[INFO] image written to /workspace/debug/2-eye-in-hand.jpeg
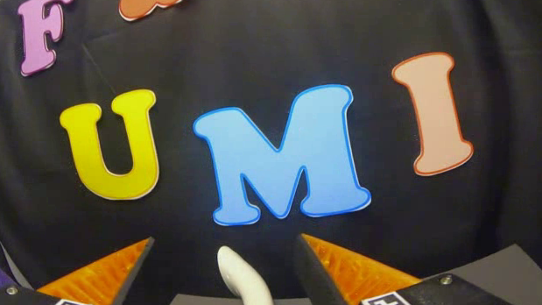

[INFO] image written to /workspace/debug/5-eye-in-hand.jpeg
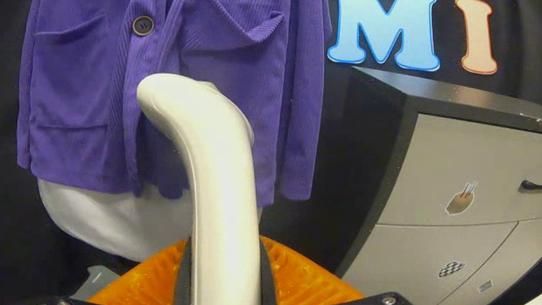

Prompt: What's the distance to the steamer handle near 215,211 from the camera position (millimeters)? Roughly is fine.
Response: 120 millimeters.

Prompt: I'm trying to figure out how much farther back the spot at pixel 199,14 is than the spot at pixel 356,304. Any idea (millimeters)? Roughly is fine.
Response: 143 millimeters.

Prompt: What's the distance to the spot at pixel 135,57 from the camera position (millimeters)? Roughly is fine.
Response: 226 millimeters.

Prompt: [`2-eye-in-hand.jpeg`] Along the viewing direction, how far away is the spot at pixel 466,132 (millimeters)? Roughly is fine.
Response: 528 millimeters.

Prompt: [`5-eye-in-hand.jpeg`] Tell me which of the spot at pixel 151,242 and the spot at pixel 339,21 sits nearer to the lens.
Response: The spot at pixel 151,242.

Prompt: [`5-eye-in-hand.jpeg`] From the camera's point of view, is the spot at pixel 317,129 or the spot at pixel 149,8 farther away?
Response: The spot at pixel 317,129.

